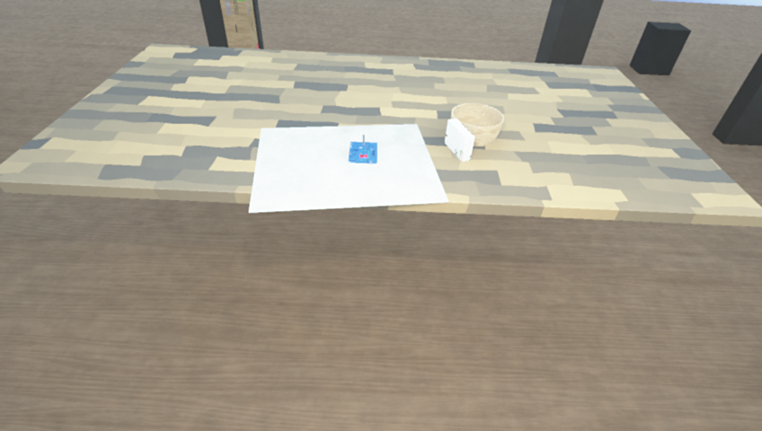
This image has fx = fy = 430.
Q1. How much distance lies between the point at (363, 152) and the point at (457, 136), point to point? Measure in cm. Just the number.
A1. 20.9

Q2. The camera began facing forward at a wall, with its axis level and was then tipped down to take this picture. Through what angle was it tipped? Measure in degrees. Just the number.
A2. 40

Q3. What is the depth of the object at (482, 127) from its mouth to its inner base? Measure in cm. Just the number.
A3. 4.6

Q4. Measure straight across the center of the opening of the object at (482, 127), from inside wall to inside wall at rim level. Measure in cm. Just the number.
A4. 11.5

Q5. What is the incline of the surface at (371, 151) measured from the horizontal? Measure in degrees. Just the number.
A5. 1

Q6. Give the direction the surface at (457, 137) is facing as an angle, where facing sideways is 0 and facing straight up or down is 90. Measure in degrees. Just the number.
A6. 1

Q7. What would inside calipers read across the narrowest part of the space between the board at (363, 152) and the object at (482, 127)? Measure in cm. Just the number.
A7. 18.3

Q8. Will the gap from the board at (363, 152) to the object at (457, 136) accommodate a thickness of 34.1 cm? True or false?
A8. false

